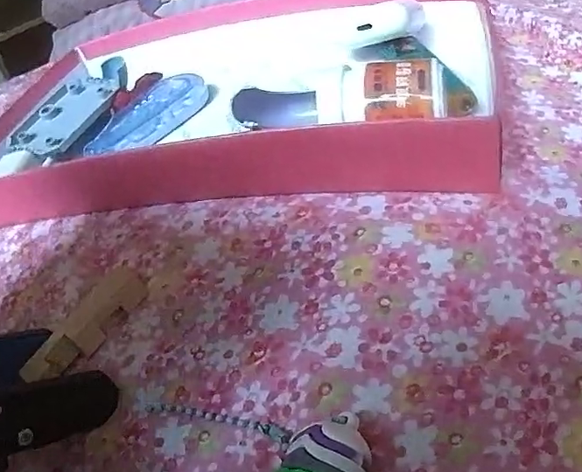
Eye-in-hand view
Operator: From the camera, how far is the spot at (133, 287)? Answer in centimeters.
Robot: around 18.7 cm
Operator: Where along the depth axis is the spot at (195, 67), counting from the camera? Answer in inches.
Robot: around 13.3 in
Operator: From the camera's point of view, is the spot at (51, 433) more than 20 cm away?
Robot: nope
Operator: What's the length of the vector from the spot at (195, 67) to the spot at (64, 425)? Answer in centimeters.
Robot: around 25.8 cm
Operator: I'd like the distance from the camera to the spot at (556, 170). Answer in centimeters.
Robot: around 18.6 cm
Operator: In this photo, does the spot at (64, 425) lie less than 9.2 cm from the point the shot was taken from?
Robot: nope
